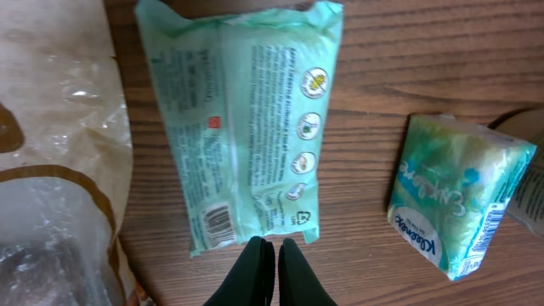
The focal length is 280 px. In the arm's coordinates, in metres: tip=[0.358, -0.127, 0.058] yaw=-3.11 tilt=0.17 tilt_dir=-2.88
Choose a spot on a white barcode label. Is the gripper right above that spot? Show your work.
White barcode label: pixel (218, 223)
Going straight down, the gripper lands at: (256, 187)
Offset right in the image ≈ -0.020 m
Offset up in the image ≈ -0.023 m
Image right, in the arm's axes = (cos(yaw), sin(yaw)) = (cos(-3.11), sin(-3.11)) = (-1.000, -0.032)
Image up, in the arm's axes = (-sin(yaw), cos(yaw)) = (0.032, -1.000)
Move = offset right * image right + offset up * image up = -0.020 * (-1.000, -0.032) + (-0.023) * (0.032, -1.000) = (0.019, 0.024) m
New position = tip + move = (0.358, -0.127) + (0.019, 0.024) = (0.377, -0.103) m
Length of the move = sqrt(0.019^2 + 0.024^2) = 0.031 m
Lined up (within 0.02 m)? 0.031 >= 0.02, so no
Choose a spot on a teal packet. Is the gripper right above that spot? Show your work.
Teal packet: pixel (465, 161)
Going straight down, the gripper lands at: (256, 187)
Offset right in the image ≈ 0.095 m
Offset up in the image ≈ 0.016 m
Image right, in the arm's axes = (cos(yaw), sin(yaw)) = (cos(-3.11), sin(-3.11)) = (-1.000, -0.032)
Image up, in the arm's axes = (-sin(yaw), cos(yaw)) = (0.032, -1.000)
Move = offset right * image right + offset up * image up = 0.095 * (-1.000, -0.032) + 0.016 * (0.032, -1.000) = (-0.094, -0.019) m
New position = tip + move = (0.358, -0.127) + (-0.094, -0.019) = (0.264, -0.146) m
Length of the move = sqrt((-0.094)^2 + (-0.019)^2) = 0.096 m
Lined up (within 0.02 m)? 0.096 >= 0.02, so no
